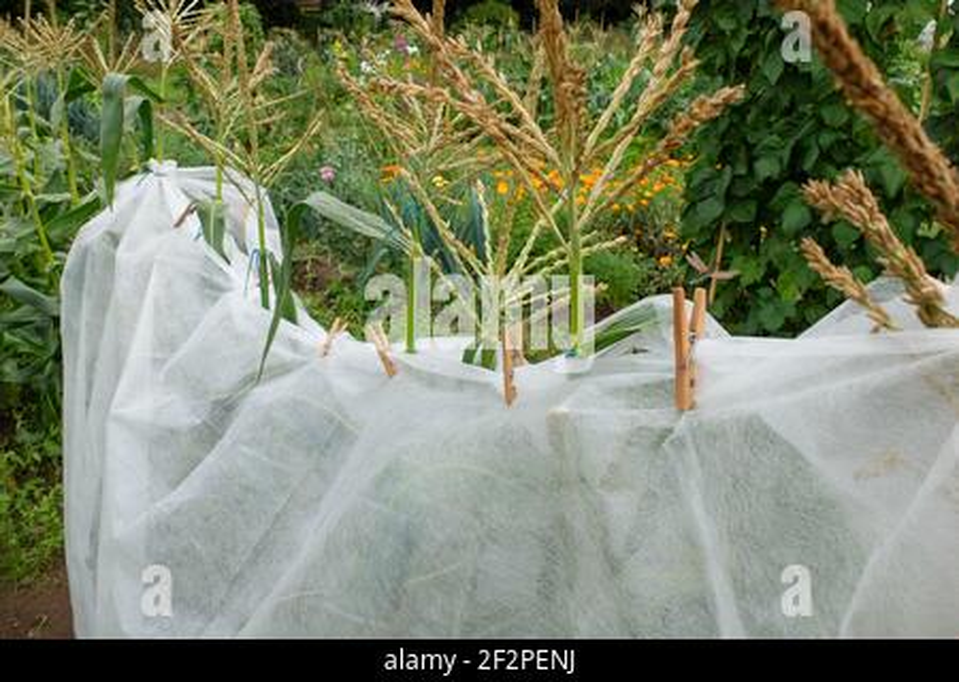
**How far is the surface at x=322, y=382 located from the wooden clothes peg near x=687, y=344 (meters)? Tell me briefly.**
Around 0.35 m, point to point.

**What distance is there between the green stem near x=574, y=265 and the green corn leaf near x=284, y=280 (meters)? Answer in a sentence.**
I get 0.33 m.

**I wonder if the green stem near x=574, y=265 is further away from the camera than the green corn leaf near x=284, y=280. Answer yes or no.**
No

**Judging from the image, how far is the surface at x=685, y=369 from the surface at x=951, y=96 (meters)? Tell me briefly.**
Around 0.97 m, point to point.

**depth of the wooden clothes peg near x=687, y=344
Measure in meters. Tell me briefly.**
Somewhere near 1.07 m.

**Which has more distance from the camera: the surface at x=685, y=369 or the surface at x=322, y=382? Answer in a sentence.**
The surface at x=322, y=382, it's more distant.

